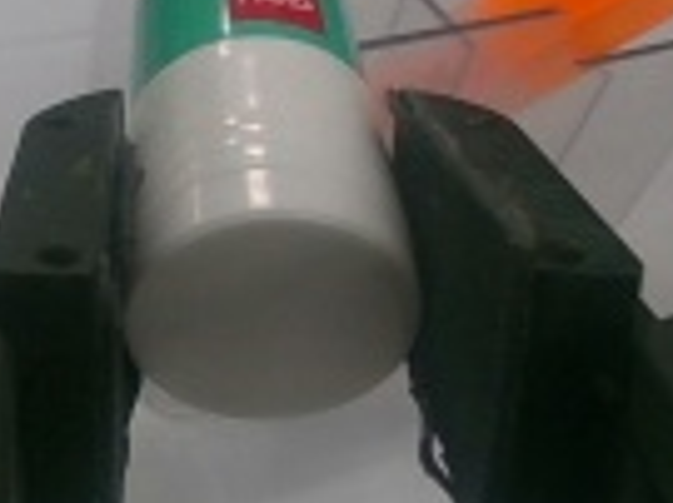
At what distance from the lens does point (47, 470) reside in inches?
3.01

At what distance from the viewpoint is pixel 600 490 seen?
0.077 m

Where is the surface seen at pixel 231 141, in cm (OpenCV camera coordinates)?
(-0.8, -0.8, 8.1)

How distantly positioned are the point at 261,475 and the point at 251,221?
0.163m

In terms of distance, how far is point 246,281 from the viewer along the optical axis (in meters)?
0.084

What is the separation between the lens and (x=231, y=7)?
0.092m

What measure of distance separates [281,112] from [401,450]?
0.174 m

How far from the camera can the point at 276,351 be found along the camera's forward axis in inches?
3.52

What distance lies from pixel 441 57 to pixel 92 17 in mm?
168

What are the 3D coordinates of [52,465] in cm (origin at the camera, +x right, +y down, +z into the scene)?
(-2.0, 1.5, 7.6)

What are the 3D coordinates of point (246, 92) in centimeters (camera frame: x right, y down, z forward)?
(-0.7, -1.3, 8.5)

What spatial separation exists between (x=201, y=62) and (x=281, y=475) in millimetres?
160

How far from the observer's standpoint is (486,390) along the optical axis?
3.01 inches

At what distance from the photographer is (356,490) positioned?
0.781 ft

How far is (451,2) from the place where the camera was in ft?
0.809

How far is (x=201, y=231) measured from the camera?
8.0cm
